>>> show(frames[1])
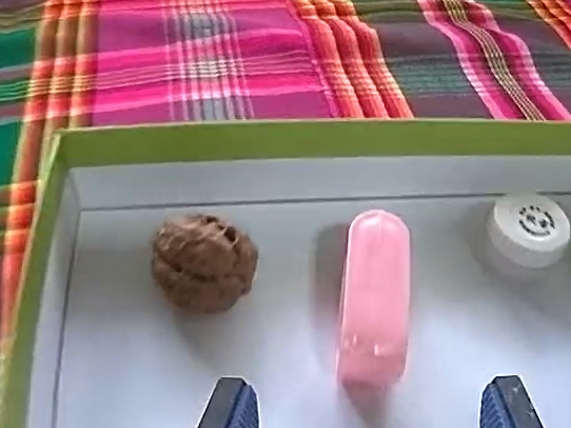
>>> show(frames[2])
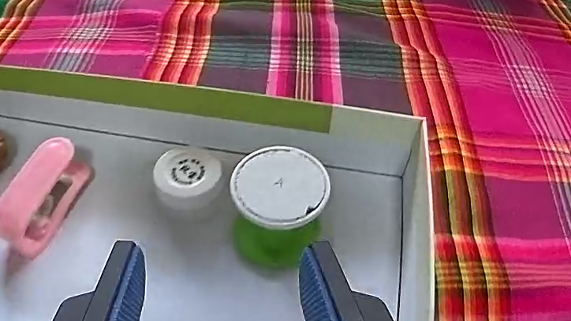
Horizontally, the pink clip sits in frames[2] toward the left.
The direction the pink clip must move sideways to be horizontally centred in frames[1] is left.
